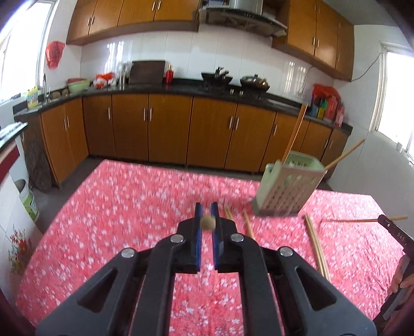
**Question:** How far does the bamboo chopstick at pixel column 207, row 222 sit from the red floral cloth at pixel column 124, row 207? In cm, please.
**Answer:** 26

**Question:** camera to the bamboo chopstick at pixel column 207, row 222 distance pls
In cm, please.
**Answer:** 12

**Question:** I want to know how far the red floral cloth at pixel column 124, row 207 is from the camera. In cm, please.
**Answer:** 30

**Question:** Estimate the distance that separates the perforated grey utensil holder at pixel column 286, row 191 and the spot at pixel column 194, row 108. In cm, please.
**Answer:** 114

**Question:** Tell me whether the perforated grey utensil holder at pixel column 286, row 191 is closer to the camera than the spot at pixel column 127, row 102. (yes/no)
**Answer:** Yes.

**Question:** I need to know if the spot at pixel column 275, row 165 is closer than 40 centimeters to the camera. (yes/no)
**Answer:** Yes.

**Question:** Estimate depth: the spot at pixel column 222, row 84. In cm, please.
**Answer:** 135

